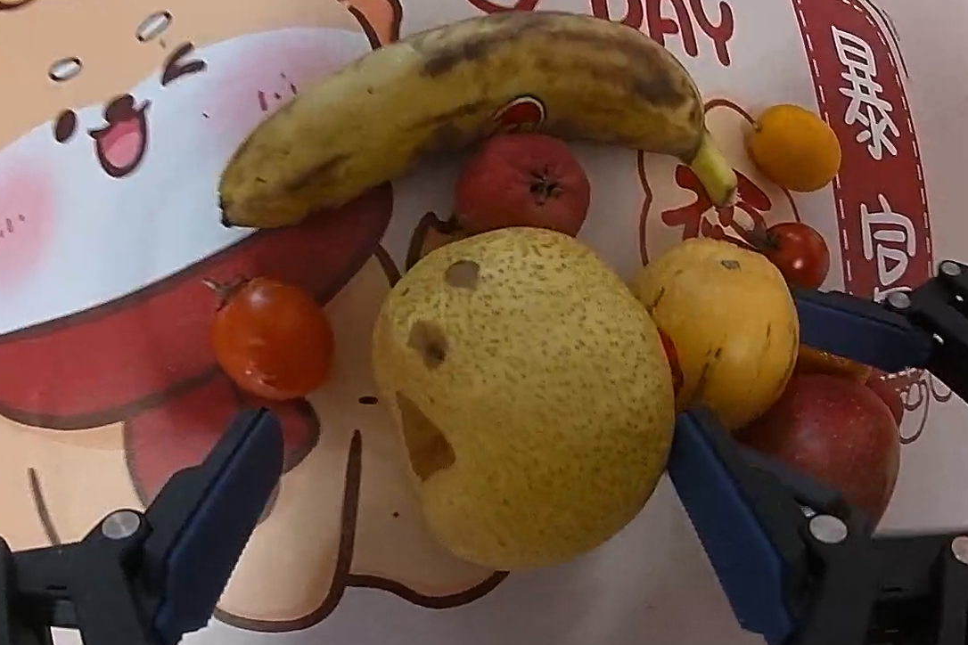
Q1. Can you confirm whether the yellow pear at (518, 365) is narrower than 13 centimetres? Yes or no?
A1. Yes.

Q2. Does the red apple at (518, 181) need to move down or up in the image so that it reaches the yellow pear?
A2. Down.

